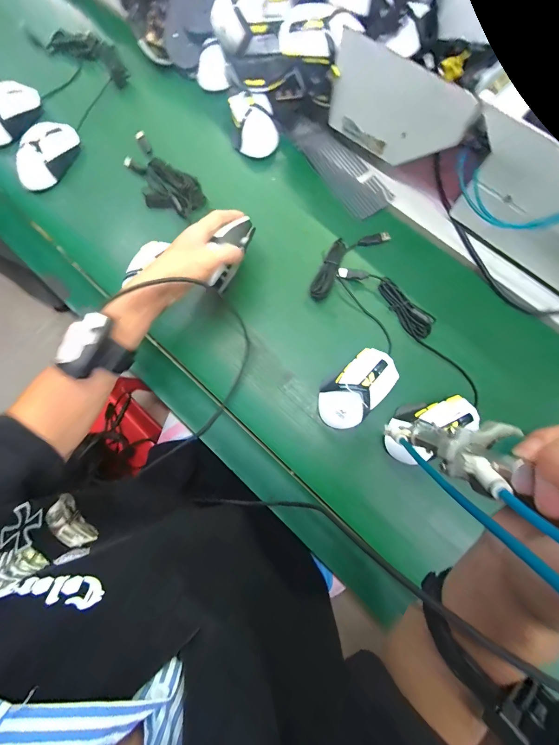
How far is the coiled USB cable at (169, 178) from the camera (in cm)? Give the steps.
Edges: (135, 137), (206, 201)
Real size ≈ 15.7 cm
Size in pixels = √((206 - 135)² + (201 - 137)²) = 96 px
Focal length ≈ 300 px
Distance from the camera = focal length × real size / size in pixels = 300 × 15.7 / 96 = 49.1 cm
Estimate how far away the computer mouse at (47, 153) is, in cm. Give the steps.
Edges: (44, 121), (44, 191)
Real size ≈ 11.7 cm
Size in pixels = 191 - 121 = 70 px
Distance from the camera = focal length × real size / size in pixels = 300 × 11.7 / 70 = 50.1 cm
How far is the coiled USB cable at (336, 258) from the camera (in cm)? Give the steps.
Edges: (312, 299), (386, 232)
Real size ≈ 15.1 cm
Size in pixels = √((386 - 312)² + (299 - 232)²) = 100 px
Distance from the camera = focal length × real size / size in pixels = 300 × 15.1 / 100 = 45.3 cm
